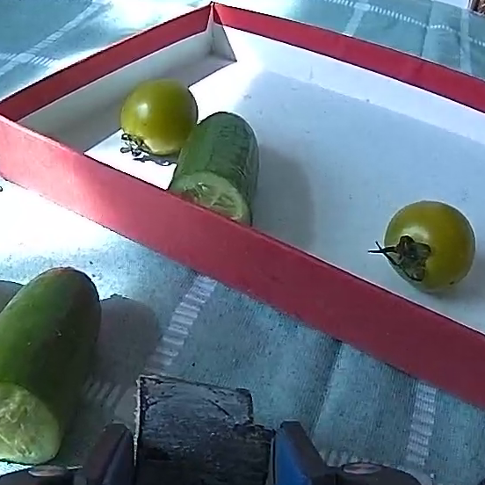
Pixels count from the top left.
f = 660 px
Q1. Viewed upside down, would the green tomato near <156, 116> look lower in the photo than the cut cucumber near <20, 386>?
A1. yes

Q2. Would pulling the green tomato near <156, 116> toward the cut cucumber mean dragging it to the left in the image?
A2. yes

Q3. Suppose the green tomato near <156, 116> stays put and the cut cucumber gets nudged toward it. Seen from the camera, does the cut cucumber slide left or right?
A3. right

Q4. The red-rimmed white tray near <362, 127> gets reached by a sideways scan starting at the image centre if the scan goes which way, right or left?
A4. right

Q5. Where, left or right, would the red-rimmed white tray near <362, 127> be in a top-bottom flipped copy of the picture?
A5. right

